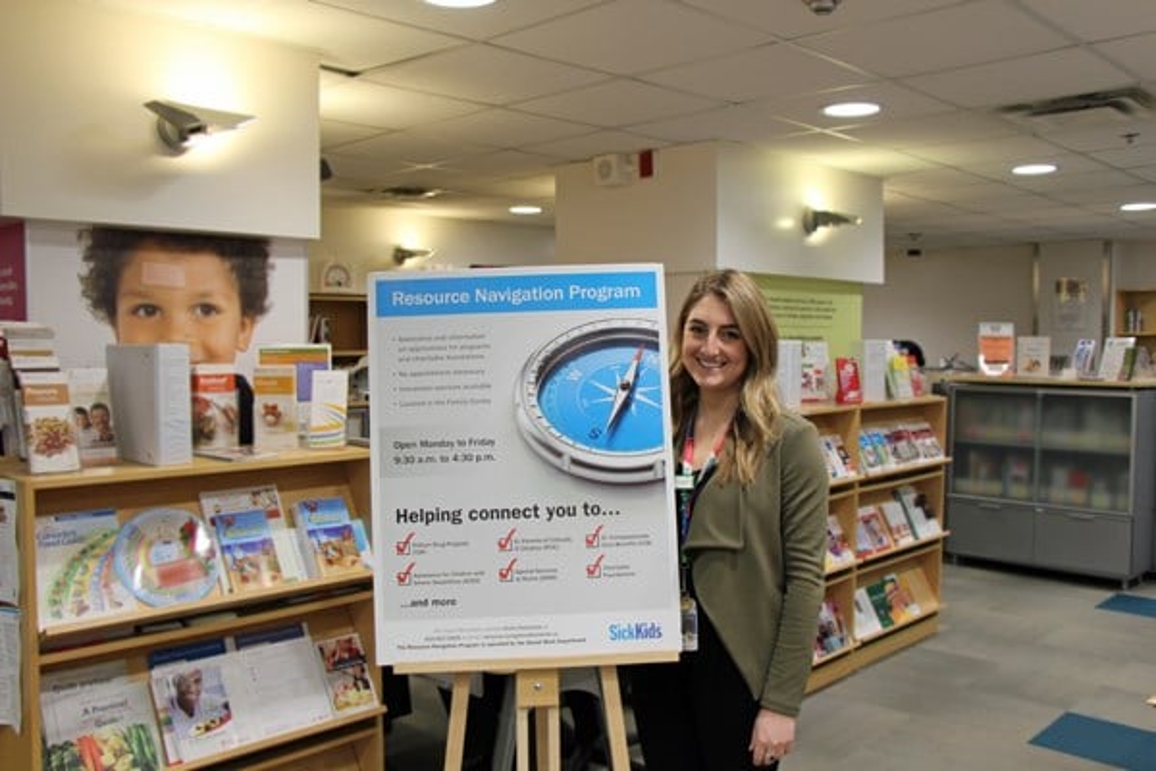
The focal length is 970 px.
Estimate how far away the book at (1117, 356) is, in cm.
653.1
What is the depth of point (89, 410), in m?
2.662
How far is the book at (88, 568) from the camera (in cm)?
249.8
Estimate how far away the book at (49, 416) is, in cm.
243.0
